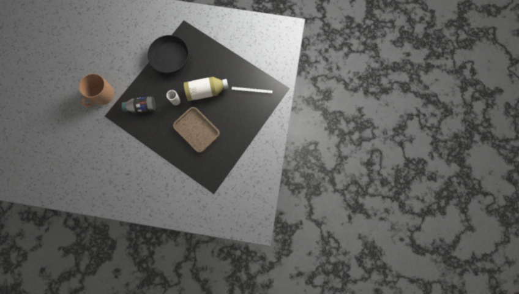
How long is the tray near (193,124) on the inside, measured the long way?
12.4 centimeters
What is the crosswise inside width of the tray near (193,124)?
8.7 centimeters
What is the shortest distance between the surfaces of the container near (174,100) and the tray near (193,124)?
4.1 centimeters
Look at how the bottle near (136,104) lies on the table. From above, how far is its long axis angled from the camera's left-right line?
7 degrees
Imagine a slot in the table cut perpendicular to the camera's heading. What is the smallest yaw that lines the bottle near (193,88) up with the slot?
12 degrees
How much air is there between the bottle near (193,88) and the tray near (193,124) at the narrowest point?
2.1 centimeters
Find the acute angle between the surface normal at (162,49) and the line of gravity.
0 degrees
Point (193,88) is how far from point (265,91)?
23.4 centimeters
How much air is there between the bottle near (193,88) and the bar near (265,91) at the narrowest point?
1.7 centimeters
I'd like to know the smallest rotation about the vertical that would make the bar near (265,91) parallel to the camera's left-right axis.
6 degrees
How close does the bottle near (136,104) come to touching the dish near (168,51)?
8.6 centimeters
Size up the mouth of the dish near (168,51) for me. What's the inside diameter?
13.3 centimeters
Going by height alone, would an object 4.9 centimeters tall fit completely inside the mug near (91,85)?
Yes
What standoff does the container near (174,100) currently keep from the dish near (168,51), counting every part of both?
7.3 centimeters
